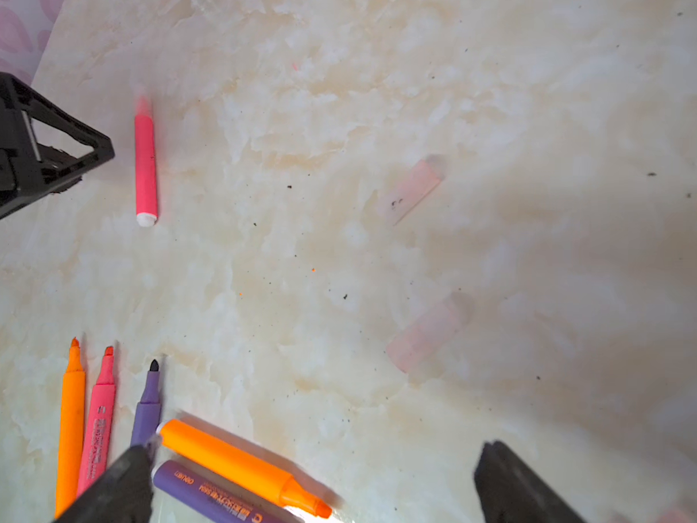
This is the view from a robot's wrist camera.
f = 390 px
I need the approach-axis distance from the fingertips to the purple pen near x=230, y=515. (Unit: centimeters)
About 6.4cm, forward only.
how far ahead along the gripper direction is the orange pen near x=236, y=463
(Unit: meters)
0.081m.
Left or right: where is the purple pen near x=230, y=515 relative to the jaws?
Left, that's it.
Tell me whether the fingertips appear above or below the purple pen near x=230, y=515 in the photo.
In the photo, the fingertips are above the purple pen near x=230, y=515.
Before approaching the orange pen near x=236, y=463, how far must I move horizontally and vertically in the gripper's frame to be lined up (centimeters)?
You'd move 4.1cm left and 11.2cm down.
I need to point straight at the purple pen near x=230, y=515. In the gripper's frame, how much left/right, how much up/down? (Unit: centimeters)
You'd move 4.3cm left and 12.9cm down.
